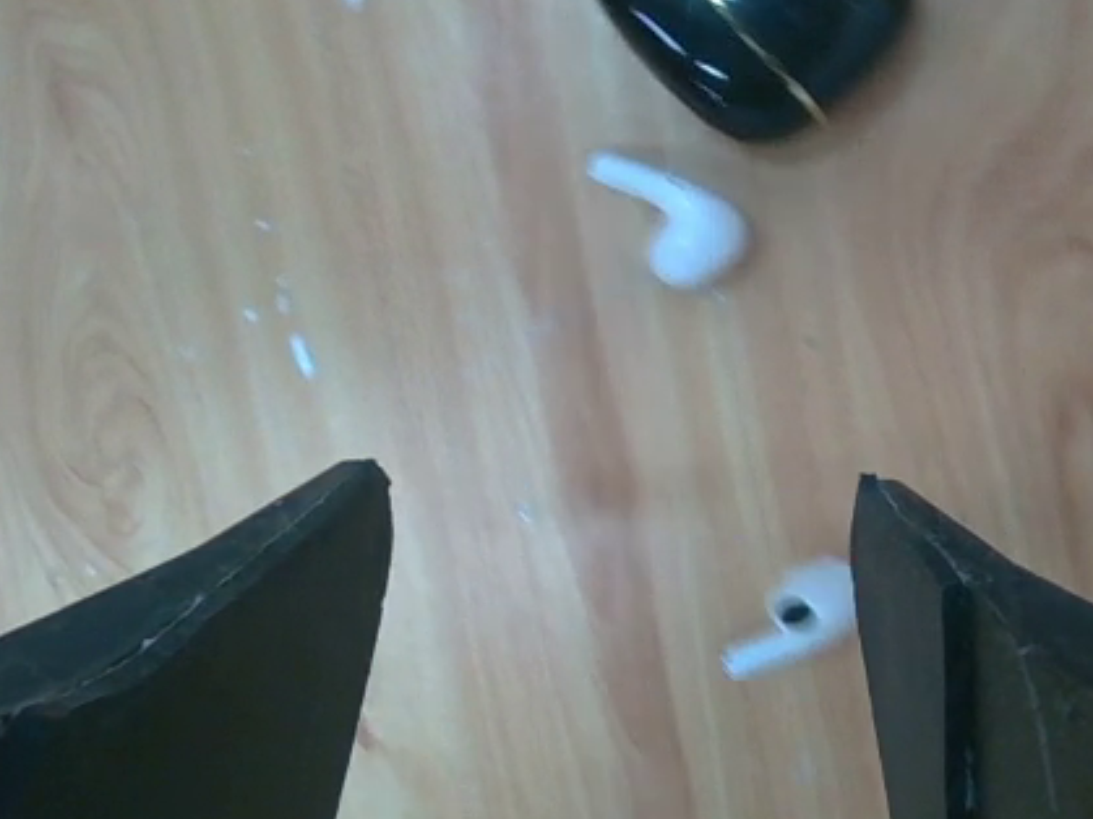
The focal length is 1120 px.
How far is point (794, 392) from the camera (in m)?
0.210
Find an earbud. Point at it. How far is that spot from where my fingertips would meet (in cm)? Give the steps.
Where the fingertips would meet: at (614, 497), depth ~ 14.9 cm
Earbud: at (697, 249), depth ~ 20.2 cm
Forward = object depth - fingertip depth = 20.2 - 14.9 = 5.3 cm
Right of the fingertips ~ 1.3 cm
Down from the fingertips ~ -3.8 cm
Distance = sqrt(forward**2 + right**2 + down**2) = sqrt(5.3**2 + 1.3**2 + (-3.8)**2) = 6.6 cm
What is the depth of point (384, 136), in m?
0.215
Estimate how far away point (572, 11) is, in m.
0.207
